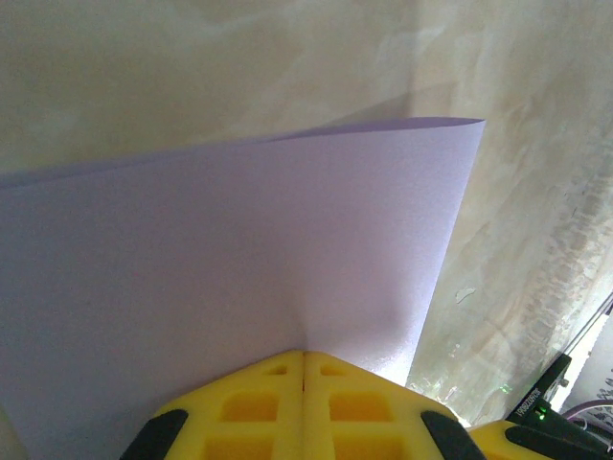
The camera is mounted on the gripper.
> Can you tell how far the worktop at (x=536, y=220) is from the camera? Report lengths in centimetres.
17.2 centimetres
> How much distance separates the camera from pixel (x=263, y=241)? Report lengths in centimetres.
7.1 centimetres
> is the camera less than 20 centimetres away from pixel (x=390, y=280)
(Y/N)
Y
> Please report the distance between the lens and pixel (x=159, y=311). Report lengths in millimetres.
63 millimetres
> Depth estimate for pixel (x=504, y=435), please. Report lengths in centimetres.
11.4 centimetres
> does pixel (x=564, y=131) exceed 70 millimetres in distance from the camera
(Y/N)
Y
